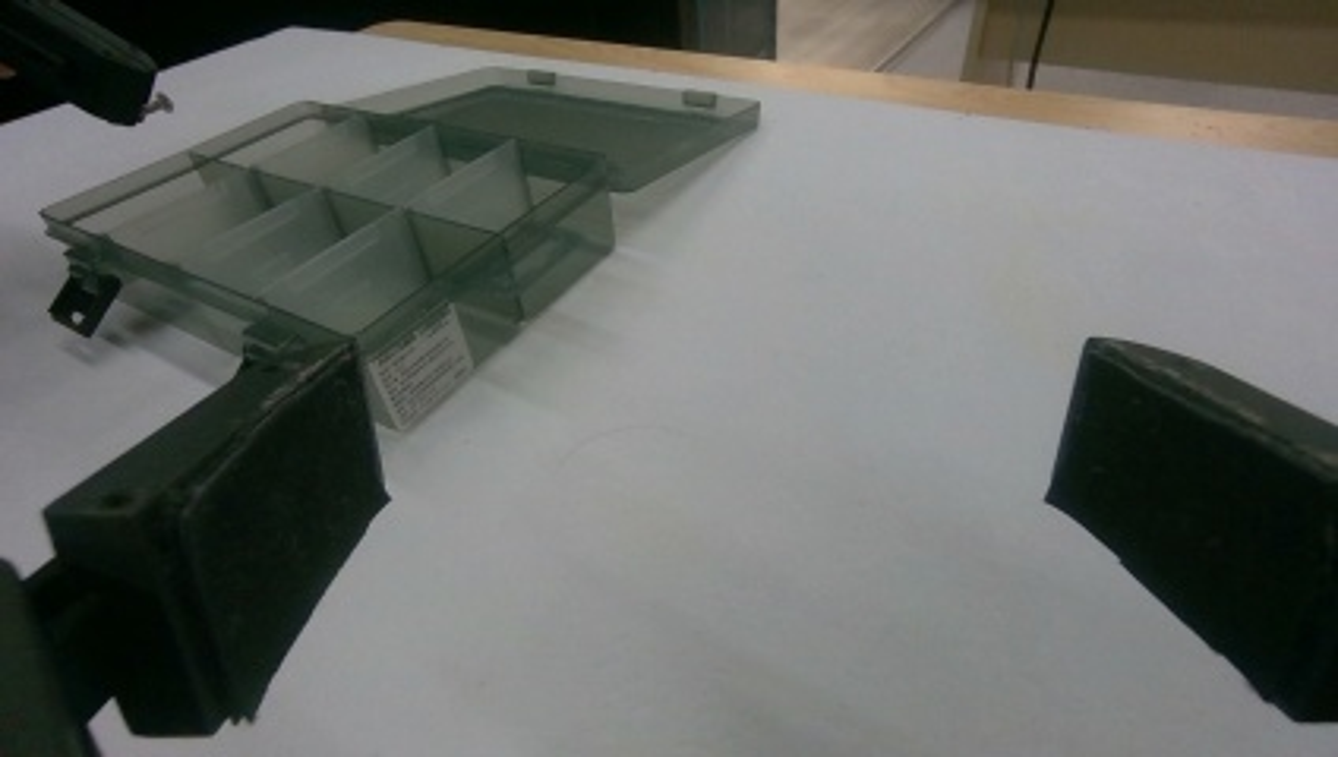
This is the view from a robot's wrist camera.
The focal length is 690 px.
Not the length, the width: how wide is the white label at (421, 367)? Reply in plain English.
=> For the white label at (421, 367), the width is 0.034 m.
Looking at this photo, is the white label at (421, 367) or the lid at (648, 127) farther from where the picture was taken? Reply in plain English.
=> Comparing how far the white label at (421, 367) and the lid at (648, 127) are from the camera, the farther is the lid.
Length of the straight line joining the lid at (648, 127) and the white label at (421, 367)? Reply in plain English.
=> As the crow flies, the lid at (648, 127) to the white label at (421, 367) is 0.232 m.
